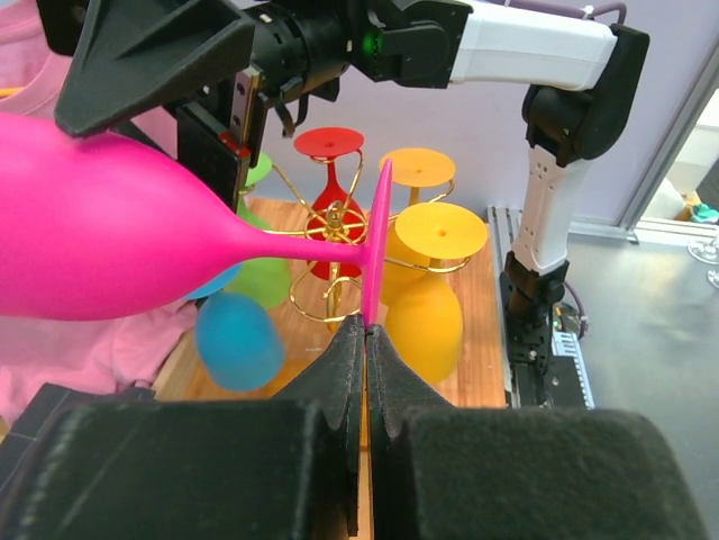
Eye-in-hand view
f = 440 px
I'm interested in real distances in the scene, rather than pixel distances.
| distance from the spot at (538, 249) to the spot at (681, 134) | 44.9 cm. |
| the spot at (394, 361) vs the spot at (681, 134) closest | The spot at (394, 361). |
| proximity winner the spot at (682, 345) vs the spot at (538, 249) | The spot at (538, 249). |
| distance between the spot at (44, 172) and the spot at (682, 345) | 86.8 cm. |
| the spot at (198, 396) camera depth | 62.6 cm. |
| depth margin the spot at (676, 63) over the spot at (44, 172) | 58.2 cm. |
